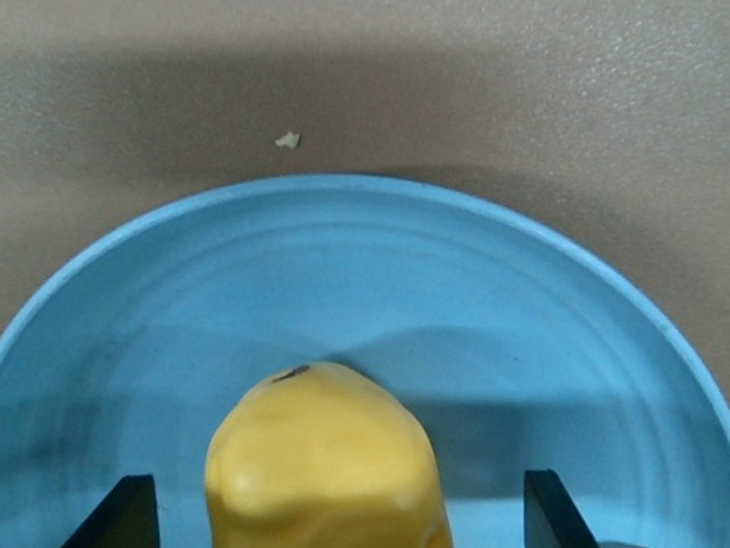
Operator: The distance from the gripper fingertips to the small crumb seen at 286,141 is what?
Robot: approx. 9 cm
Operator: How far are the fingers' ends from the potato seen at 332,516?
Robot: approx. 3 cm
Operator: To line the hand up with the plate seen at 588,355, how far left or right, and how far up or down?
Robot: right by 6 cm and up by 4 cm
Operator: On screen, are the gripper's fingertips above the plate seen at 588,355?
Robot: no
